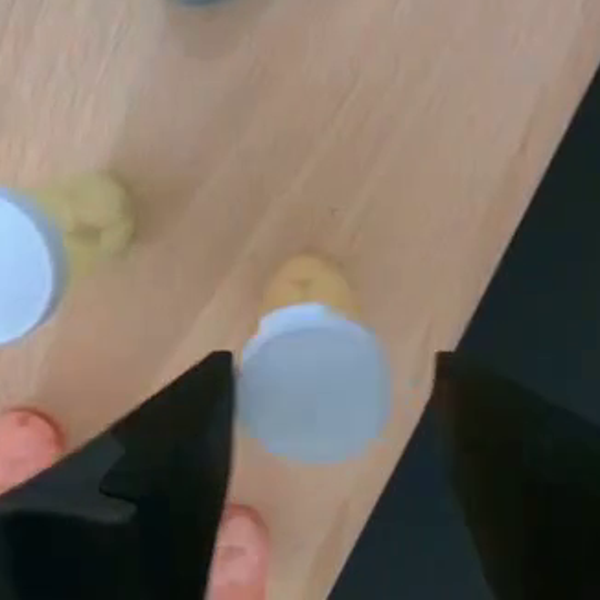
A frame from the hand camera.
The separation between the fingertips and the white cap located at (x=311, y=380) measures 1.5 cm.
